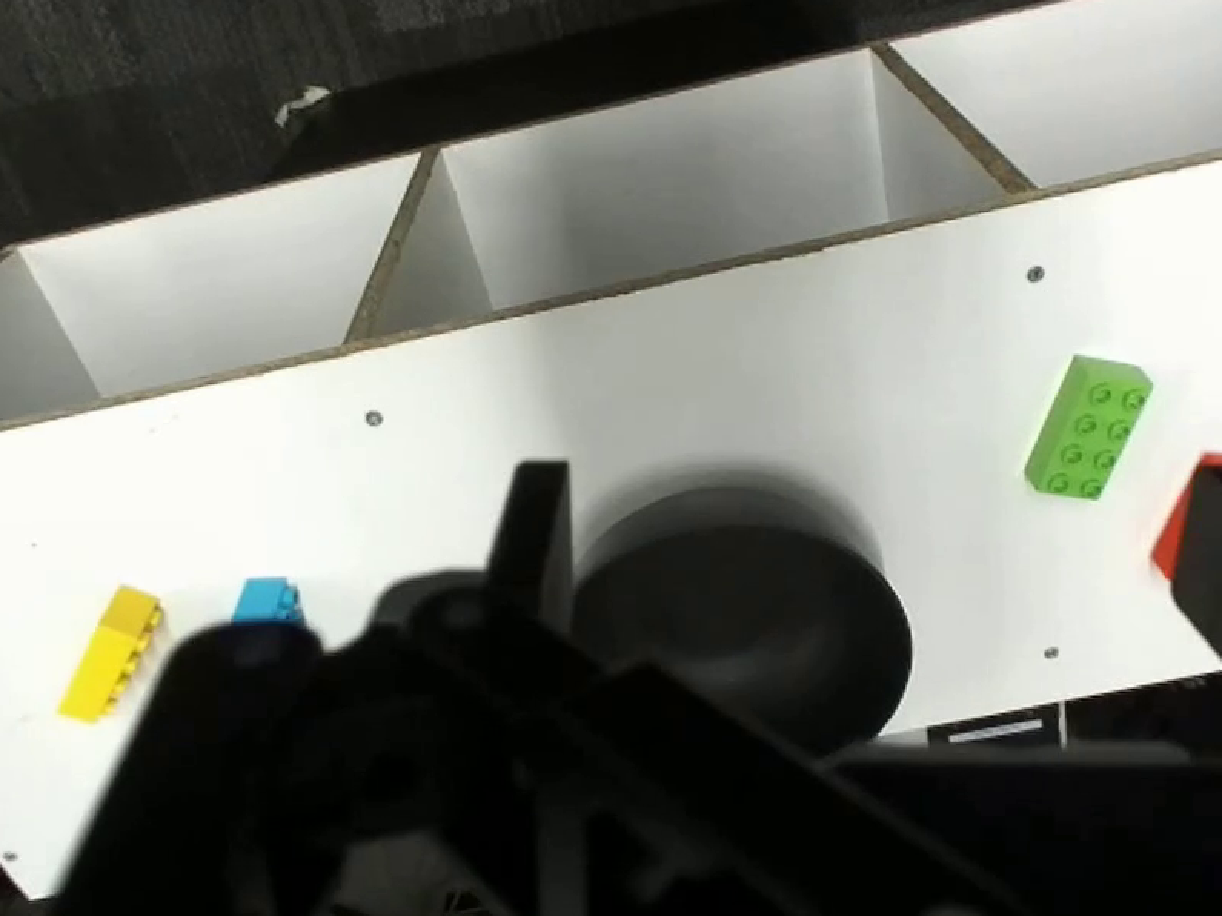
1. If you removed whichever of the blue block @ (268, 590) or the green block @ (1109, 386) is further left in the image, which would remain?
The green block
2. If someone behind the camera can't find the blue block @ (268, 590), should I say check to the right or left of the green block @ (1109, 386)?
Left
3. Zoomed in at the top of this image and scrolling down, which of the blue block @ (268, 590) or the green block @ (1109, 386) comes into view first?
The green block
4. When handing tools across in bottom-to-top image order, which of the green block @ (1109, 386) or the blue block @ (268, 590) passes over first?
The blue block
